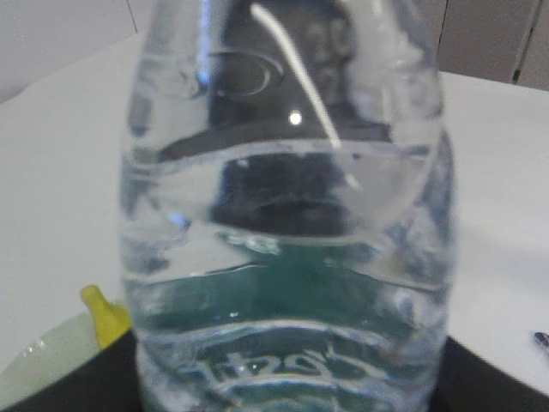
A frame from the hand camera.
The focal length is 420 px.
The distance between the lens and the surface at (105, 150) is 0.667m.
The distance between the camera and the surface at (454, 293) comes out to 0.423m.
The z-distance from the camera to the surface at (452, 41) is 1.683m.
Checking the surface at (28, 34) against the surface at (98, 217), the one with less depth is the surface at (98, 217).
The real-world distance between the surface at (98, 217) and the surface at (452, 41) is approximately 1.594m.
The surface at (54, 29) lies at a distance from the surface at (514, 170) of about 0.853m.
